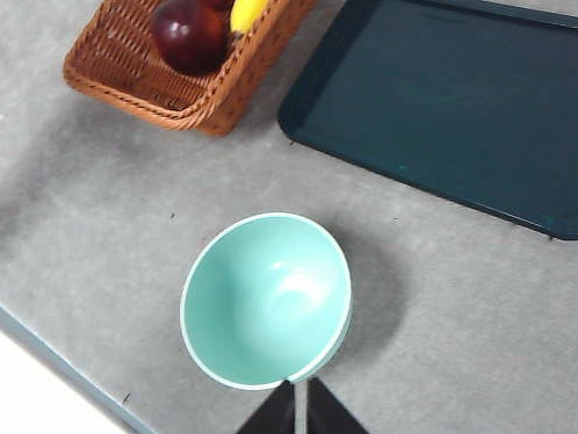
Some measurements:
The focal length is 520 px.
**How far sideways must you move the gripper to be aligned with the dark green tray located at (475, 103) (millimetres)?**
Approximately 131 millimetres right.

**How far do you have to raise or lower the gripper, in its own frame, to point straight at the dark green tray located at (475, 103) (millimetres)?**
It's 46 millimetres up.

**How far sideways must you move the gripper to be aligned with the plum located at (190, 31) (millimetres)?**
Approximately 93 millimetres left.

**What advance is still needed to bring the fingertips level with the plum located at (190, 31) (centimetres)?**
39.3 centimetres forward.

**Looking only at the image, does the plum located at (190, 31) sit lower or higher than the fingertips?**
In the image, the plum located at (190, 31) appears higher than the fingertips.

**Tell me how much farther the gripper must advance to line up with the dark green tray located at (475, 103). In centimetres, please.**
Looks like 30.4 centimetres.

